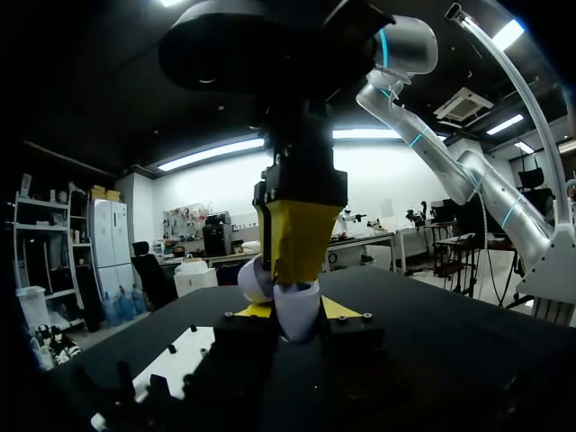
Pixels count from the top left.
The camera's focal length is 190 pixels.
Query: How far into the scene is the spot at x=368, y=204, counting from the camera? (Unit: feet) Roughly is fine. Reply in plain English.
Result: The z-distance from the camera to the spot at x=368, y=204 is 10 feet.
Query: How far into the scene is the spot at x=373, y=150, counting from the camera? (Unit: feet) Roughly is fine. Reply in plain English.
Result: The z-distance from the camera to the spot at x=373, y=150 is 11 feet.
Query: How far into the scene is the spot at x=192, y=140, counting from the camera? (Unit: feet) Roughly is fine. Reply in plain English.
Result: The z-distance from the camera to the spot at x=192, y=140 is 9 feet.
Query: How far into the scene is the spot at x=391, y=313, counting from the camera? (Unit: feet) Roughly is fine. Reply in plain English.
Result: The z-distance from the camera to the spot at x=391, y=313 is 1 foot.
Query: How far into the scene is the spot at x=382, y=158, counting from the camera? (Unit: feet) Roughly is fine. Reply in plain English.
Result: The z-distance from the camera to the spot at x=382, y=158 is 11 feet.
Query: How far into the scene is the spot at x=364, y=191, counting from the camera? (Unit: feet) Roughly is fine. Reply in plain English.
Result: The z-distance from the camera to the spot at x=364, y=191 is 11 feet.
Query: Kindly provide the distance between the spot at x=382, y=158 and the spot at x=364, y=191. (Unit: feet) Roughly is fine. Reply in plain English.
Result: Between the spot at x=382, y=158 and the spot at x=364, y=191, the distance is 3 feet.
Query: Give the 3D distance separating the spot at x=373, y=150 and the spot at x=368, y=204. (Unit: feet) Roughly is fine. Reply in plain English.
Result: Taking depth into account, the spot at x=373, y=150 and the spot at x=368, y=204 are 4 feet apart.
